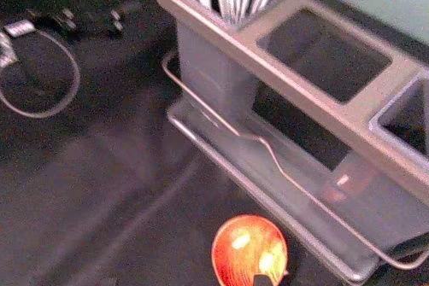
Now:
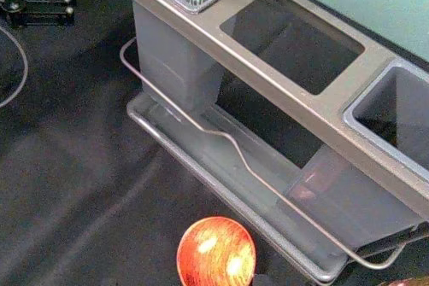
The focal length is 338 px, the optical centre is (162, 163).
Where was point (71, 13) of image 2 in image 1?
[120, 29]
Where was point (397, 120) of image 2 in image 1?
[426, 128]
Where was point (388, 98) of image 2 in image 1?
[415, 107]
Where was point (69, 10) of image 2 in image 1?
[119, 27]
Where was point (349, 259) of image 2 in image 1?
[380, 261]
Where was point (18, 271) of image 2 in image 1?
[68, 260]
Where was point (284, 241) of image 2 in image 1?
[315, 241]
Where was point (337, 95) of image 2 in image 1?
[364, 104]
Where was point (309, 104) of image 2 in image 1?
[337, 112]
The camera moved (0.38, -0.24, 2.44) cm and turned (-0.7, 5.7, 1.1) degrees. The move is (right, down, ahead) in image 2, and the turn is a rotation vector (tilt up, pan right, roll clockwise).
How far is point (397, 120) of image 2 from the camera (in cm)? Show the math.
In image 1: (426, 128)
Lens distortion: small
With the camera's turn undone = (426, 128) rotated by (0.7, -5.7, -1.1) degrees = (375, 122)
Parallax in x = 375 - 397 = -22 px
Pixels from centre = 375 - 162 = 213 px
Depth = (focal length * move right - pixels from centre * move ahead) / parallax = (338 * 0.38 - 213 * 2.44) / (-22) = (128.44 - 519.72) / (-22) = -391.28 / (-22) = 17.8 cm
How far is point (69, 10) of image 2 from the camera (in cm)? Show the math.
In image 1: (119, 27)
Lens distortion: small
With the camera's turn undone = (119, 27) rotated by (0.7, -5.7, -1.1) degrees = (81, 21)
Parallax in x = 81 - 69 = 12 px
Pixels from centre = 81 - 162 = -81 px
Depth = (focal length * move right - pixels from centre * move ahead) / parallax = (338 * 0.38 - (-81) * 2.44) / 12 = (128.44 - (-197.64)) / 12 = 326.08 / 12 = 27.2 cm
